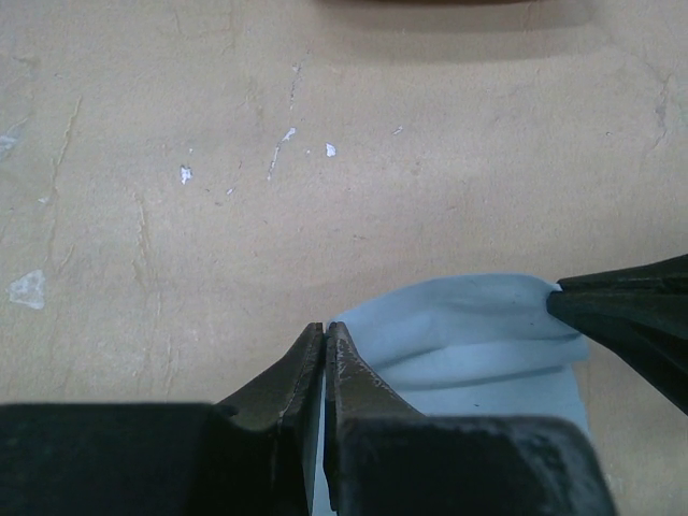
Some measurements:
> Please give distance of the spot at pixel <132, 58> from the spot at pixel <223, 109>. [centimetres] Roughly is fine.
5 cm.
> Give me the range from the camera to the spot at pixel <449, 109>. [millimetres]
220 mm.
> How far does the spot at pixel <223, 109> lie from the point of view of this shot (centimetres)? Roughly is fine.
21 cm.
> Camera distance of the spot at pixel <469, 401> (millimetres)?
191 mm.
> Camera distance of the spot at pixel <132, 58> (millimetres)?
208 mm.
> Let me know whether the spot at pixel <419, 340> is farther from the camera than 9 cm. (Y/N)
Y.
